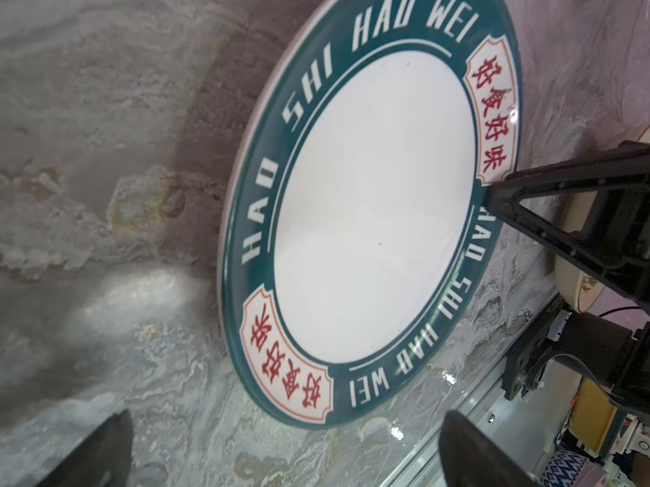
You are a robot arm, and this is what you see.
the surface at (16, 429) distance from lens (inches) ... 4
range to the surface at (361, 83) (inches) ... 5
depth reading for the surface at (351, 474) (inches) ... 9
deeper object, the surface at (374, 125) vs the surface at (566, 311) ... surface at (566, 311)
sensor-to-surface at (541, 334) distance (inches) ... 16
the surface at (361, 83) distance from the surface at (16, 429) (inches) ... 6
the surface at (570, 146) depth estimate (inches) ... 12
